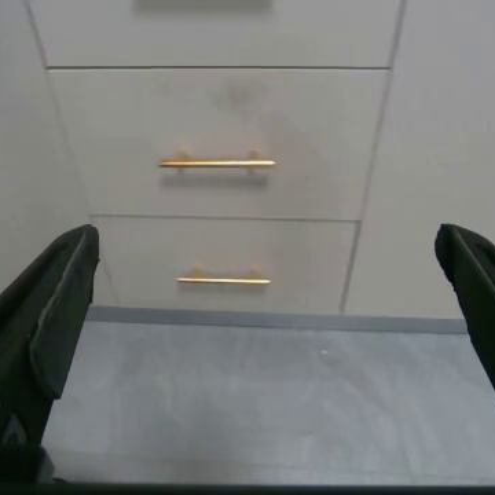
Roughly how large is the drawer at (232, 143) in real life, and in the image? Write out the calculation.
True size ≈ 38.5 cm
Edges: (70, 142), (372, 145)
Size in pixels = √((372 - 70)² + (145 - 142)²) = 302 px
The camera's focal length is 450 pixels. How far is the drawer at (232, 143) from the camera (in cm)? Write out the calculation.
Distance = focal length · true size / size in pixels = 450 · 38.5 / 302 = 57.4 cm
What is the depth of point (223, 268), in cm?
71.9
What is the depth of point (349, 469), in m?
0.69
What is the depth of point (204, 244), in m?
0.69
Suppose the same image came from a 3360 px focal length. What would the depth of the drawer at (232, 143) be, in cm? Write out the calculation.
Distance = focal length · true size / size in pixels = 3360 · 38.5 / 302 = 428.3 cm
